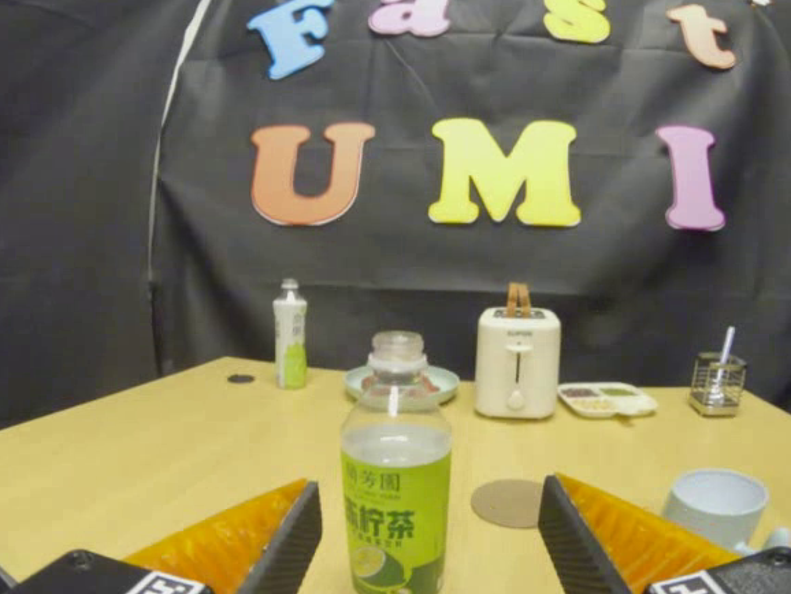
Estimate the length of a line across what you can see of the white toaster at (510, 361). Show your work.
Physical span ≈ 12.5 cm
Endpoints: (477, 360), (559, 364)
Span in pixels = sqrt((559 - 477)^2 + (364 - 360)^2) = 82 px
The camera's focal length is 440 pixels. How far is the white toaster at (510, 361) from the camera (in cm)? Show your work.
Distance from the camera = focal length * physical span / span in pixels = 440 * 12.5 / 82 = 67.1 cm
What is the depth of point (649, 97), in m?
0.932
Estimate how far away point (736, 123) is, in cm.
89.4
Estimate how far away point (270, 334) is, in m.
1.005
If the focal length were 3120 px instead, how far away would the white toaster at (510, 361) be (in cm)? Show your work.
Distance from the camera = focal length * physical span / span in pixels = 3120 * 12.5 / 82 = 475.6 cm
